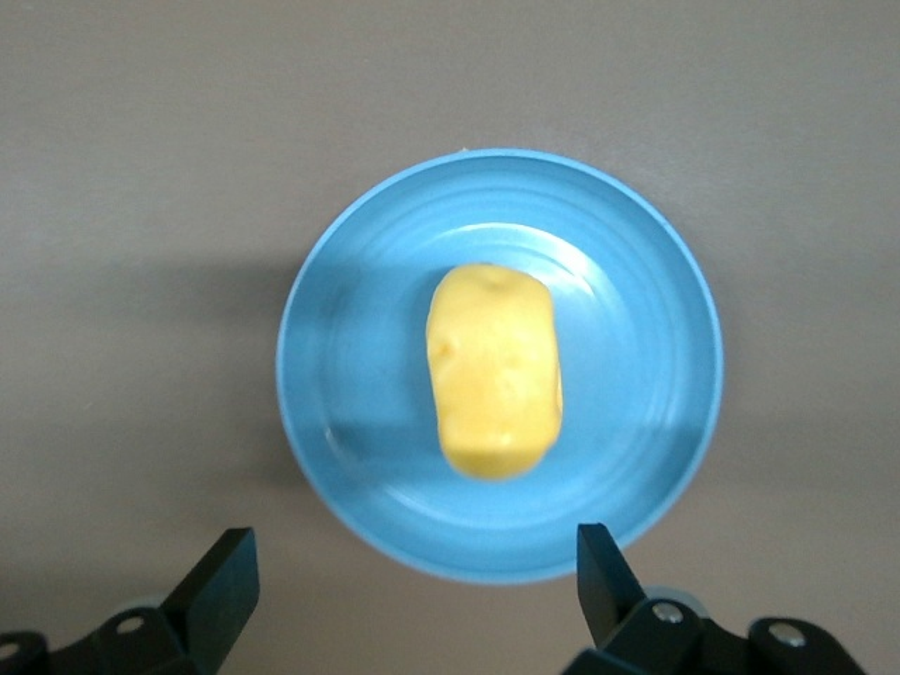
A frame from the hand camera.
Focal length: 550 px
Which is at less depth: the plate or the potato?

the potato

